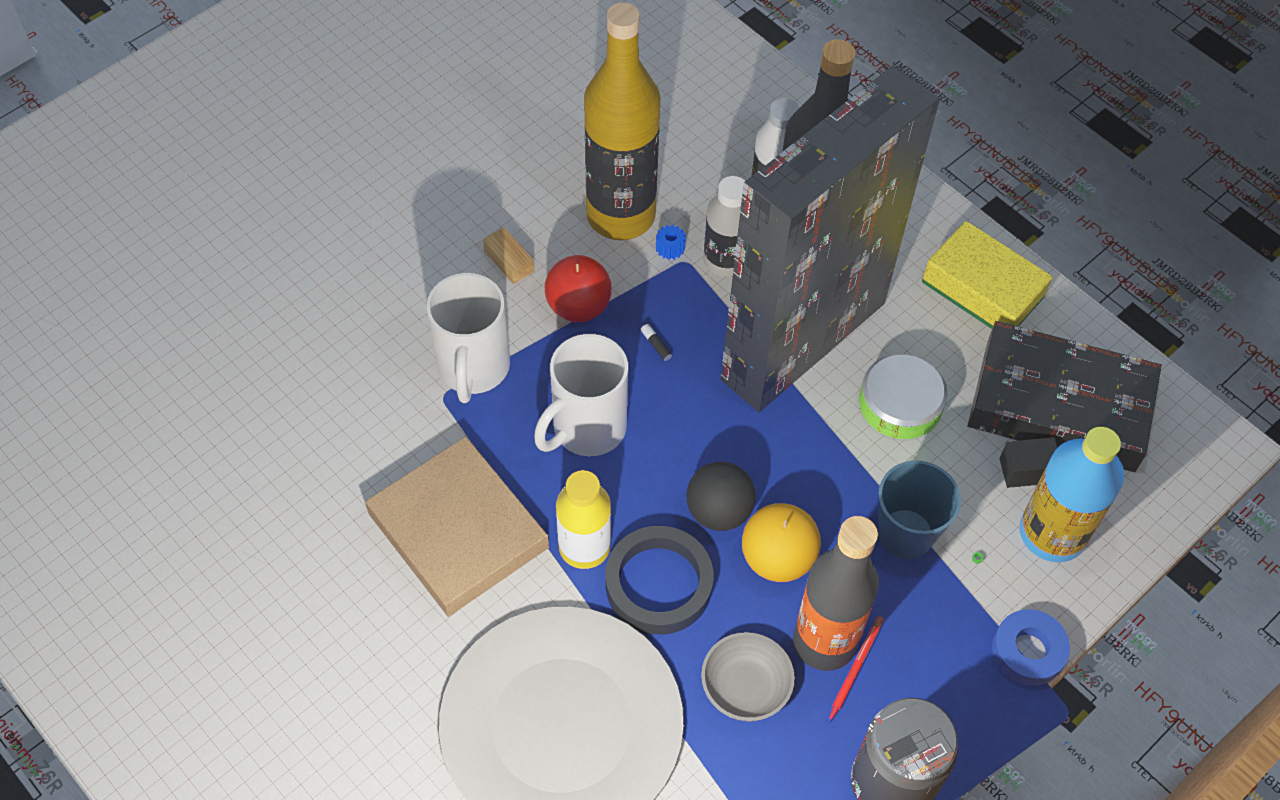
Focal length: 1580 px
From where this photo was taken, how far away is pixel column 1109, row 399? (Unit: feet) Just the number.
5.1
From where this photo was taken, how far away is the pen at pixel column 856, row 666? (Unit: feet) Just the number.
4.8
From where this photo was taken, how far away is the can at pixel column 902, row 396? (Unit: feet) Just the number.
5.2
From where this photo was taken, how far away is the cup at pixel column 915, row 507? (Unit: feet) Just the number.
5.0
